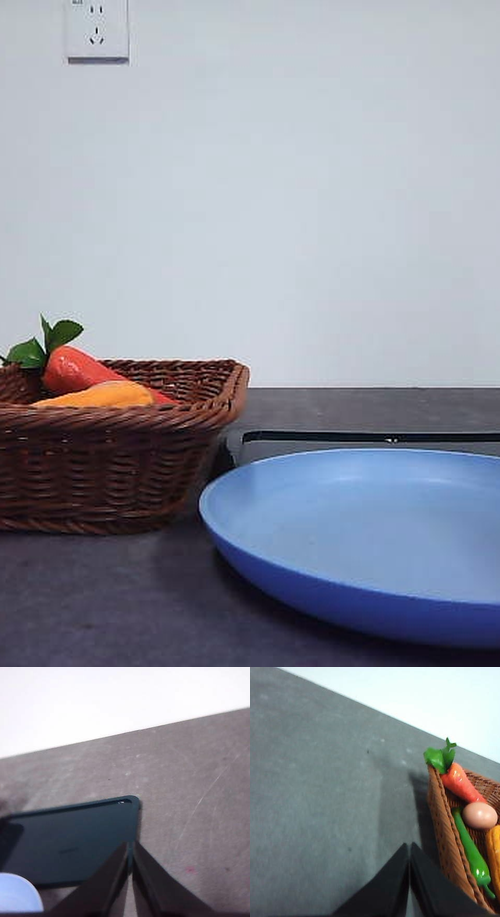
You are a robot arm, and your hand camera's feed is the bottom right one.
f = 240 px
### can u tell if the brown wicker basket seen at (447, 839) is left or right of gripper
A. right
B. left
A.

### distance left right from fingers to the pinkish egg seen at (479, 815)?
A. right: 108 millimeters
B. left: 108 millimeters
A.

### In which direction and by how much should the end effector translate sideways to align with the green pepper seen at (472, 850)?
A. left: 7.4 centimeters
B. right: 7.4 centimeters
B.

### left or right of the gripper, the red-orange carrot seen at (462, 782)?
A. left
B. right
B.

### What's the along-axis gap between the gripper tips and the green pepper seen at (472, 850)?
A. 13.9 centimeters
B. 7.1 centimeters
A.

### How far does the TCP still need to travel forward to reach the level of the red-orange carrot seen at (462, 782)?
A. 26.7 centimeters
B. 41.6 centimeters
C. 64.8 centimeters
A.

